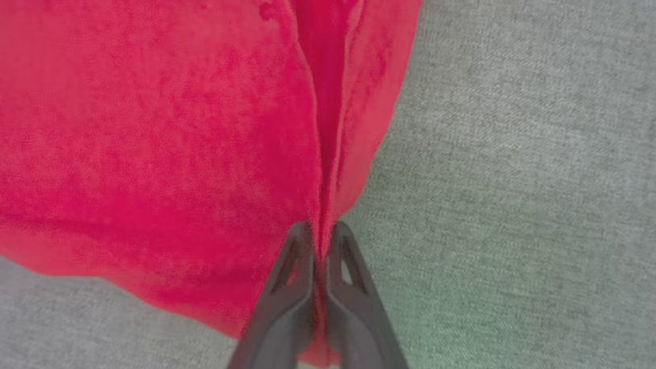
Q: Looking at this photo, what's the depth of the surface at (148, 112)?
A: about 5 in
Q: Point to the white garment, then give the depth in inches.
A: no white garment in this image
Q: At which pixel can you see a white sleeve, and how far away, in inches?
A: no white sleeve in view
